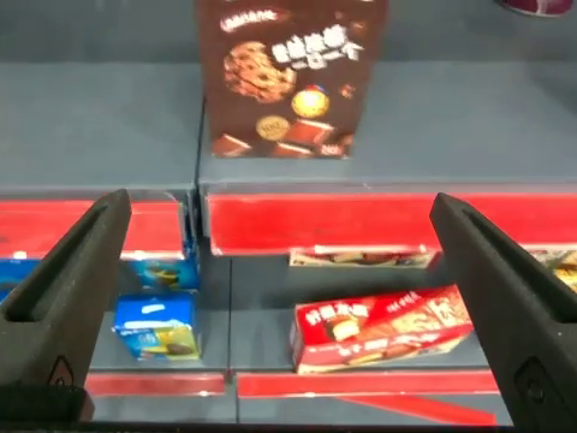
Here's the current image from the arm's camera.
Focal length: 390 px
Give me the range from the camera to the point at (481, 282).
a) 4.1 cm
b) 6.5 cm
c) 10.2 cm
c)
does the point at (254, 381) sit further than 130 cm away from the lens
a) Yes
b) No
b)
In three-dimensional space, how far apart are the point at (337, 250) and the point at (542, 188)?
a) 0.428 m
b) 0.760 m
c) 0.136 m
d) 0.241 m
c)
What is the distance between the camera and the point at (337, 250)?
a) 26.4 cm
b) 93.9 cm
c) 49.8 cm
a)
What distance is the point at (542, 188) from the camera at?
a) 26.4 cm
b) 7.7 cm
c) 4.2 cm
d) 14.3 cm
a)
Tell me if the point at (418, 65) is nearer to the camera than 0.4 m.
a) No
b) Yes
b)
